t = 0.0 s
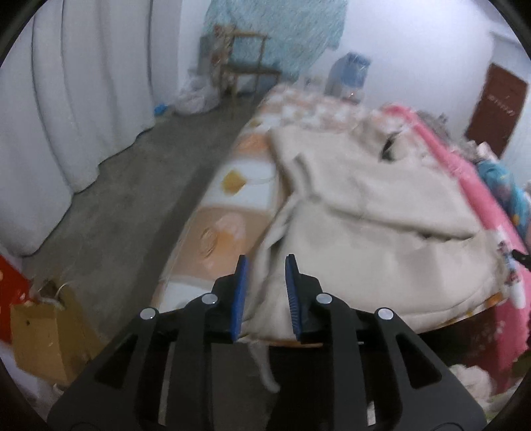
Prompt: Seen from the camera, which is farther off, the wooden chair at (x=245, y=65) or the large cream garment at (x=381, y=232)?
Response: the wooden chair

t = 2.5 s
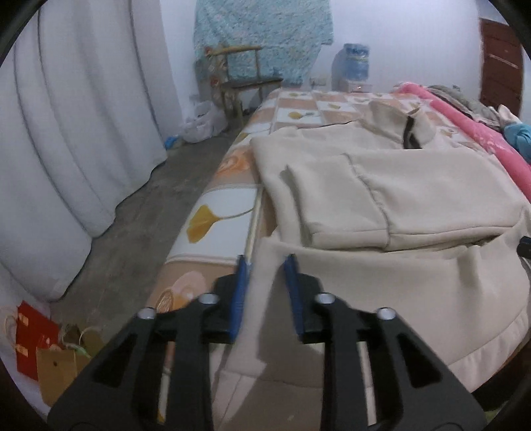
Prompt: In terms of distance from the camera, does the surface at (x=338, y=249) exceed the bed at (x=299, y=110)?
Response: no

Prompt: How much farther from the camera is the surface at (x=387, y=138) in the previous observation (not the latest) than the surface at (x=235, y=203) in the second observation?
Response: 16.1cm

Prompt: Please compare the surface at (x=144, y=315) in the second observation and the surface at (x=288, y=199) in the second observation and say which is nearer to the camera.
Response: the surface at (x=144, y=315) in the second observation

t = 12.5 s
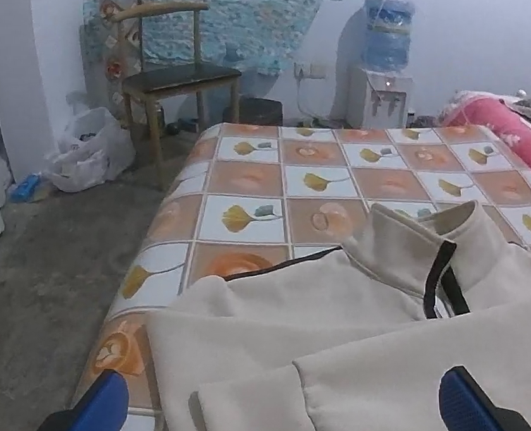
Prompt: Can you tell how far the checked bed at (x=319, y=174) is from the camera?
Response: about 54.1cm

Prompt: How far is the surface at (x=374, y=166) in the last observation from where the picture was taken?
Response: about 57.3cm

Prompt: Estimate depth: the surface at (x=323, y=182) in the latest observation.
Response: about 52.5cm

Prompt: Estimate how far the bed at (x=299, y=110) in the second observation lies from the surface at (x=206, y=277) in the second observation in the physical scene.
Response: about 40.7cm

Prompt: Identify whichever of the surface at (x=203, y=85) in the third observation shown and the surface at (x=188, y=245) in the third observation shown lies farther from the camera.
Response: the surface at (x=203, y=85) in the third observation shown

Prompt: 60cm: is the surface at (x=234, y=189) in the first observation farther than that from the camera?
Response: no

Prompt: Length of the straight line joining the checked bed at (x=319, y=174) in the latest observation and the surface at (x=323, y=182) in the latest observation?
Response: about 2.0cm

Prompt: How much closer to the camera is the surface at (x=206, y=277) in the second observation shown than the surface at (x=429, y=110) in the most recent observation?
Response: 195.7cm

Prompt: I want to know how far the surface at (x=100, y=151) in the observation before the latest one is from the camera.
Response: about 85.0cm

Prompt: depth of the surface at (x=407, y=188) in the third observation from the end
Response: about 29.7cm

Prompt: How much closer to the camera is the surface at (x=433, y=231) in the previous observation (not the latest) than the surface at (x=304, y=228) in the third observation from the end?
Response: 7.9cm

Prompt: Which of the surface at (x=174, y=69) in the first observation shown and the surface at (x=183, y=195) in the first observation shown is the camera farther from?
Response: the surface at (x=174, y=69) in the first observation shown

